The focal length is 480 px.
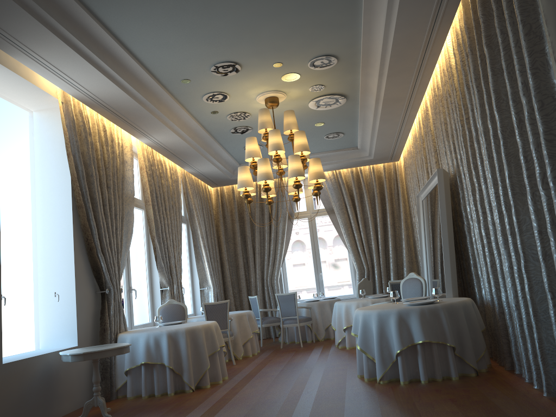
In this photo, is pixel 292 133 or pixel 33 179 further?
pixel 292 133

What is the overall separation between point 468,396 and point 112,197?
18.0 feet

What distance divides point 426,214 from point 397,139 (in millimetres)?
2421

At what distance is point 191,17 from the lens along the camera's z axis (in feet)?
17.8

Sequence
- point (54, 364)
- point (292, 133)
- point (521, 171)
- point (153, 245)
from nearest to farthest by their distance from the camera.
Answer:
point (521, 171) < point (54, 364) < point (292, 133) < point (153, 245)

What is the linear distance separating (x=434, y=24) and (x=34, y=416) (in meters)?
6.34

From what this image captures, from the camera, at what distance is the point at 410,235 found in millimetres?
12199

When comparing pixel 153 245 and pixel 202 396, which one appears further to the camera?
pixel 153 245

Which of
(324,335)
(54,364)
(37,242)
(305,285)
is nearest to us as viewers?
(54,364)

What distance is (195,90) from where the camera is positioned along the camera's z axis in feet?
24.2

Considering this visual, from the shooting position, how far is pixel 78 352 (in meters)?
5.28

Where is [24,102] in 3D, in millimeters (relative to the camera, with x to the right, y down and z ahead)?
(-3443, -1432, 6530)

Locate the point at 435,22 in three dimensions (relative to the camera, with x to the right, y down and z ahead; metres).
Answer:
(1.84, -2.17, 5.63)

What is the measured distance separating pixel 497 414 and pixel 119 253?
214 inches

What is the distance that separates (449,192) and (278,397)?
143 inches

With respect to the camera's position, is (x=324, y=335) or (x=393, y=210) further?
(x=393, y=210)

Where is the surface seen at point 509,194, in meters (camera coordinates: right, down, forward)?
(2.21, -0.13, 4.60)

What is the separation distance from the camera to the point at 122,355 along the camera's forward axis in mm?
6565

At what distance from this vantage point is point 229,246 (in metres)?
12.9

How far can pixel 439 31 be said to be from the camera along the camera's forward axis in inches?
230

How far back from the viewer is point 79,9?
4980 mm

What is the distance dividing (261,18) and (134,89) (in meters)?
2.14

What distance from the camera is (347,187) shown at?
1259 cm
